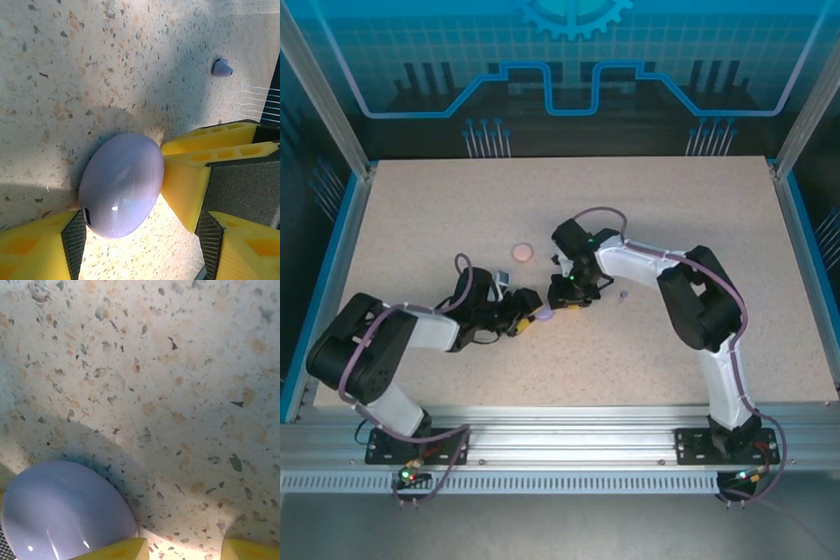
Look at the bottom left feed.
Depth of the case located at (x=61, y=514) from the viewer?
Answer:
9.0 cm
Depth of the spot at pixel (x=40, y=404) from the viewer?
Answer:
10.6 cm
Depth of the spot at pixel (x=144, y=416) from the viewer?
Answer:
8.6 cm
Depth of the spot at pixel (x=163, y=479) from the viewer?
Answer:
9.0 cm
